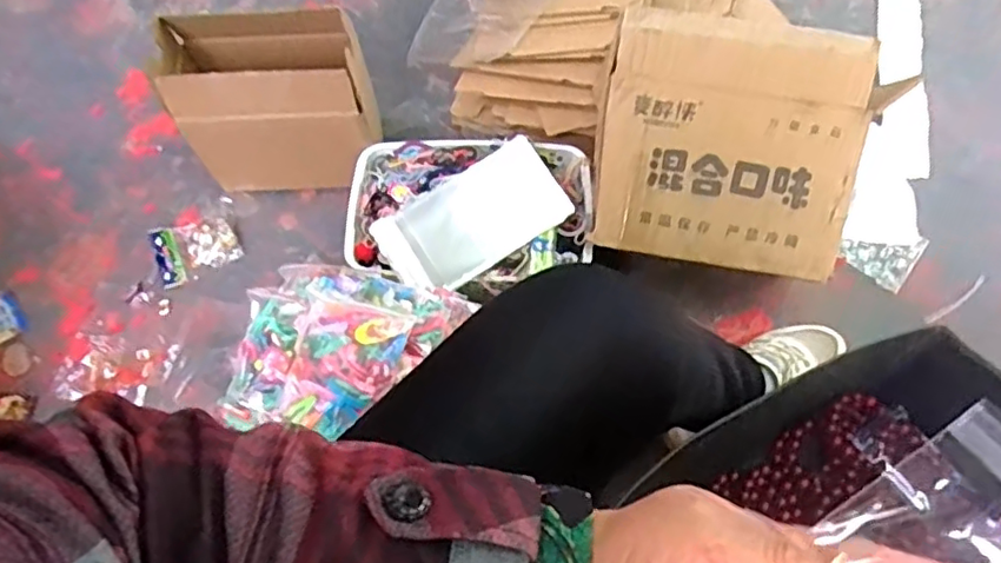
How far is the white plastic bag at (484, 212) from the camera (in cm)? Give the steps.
Opposite edges: (393, 270), (551, 173)
True size ≈ 21.4 cm
Size in the image = √((551 − 393)² + (270 − 173)²) = 185 px
Focal length ≈ 680 px
Depth = focal length × true size ÷ size in the image = 680 × 21.4 ÷ 185 = 78.7 cm
